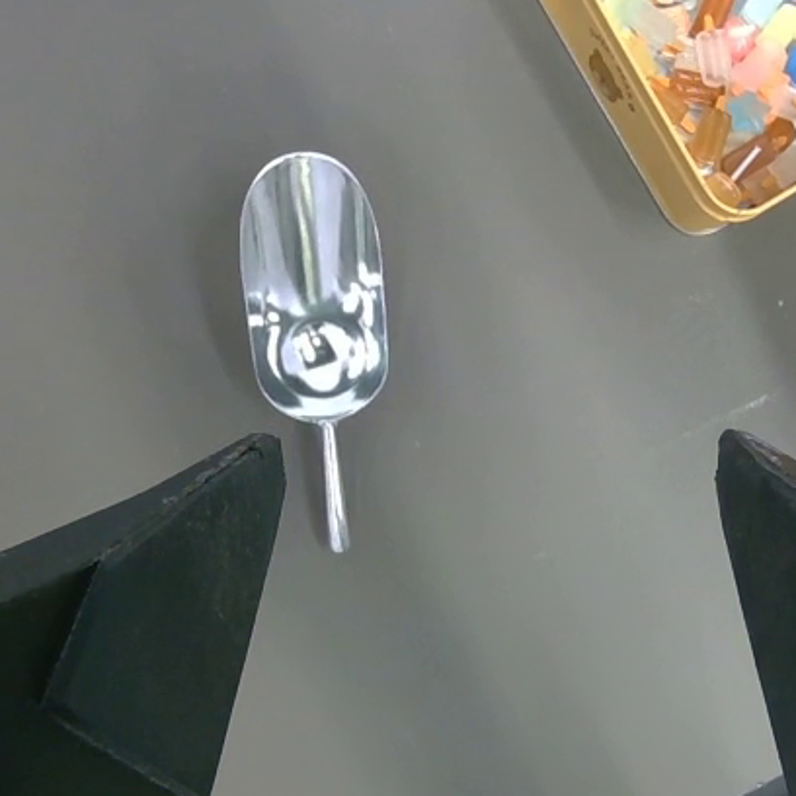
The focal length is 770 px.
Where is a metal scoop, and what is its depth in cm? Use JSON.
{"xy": [311, 256], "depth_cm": 31.6}
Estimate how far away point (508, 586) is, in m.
0.378
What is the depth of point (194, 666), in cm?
10.8
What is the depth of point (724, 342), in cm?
38.7
